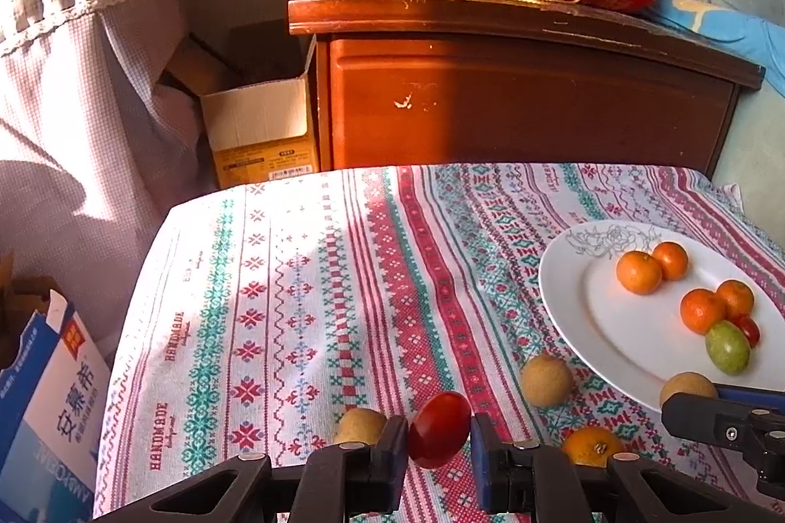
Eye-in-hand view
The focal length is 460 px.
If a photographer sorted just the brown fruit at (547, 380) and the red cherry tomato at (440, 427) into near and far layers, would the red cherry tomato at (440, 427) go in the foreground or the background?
the foreground
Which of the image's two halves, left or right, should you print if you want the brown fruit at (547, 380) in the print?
right
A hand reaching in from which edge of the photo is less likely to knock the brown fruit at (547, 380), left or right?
left
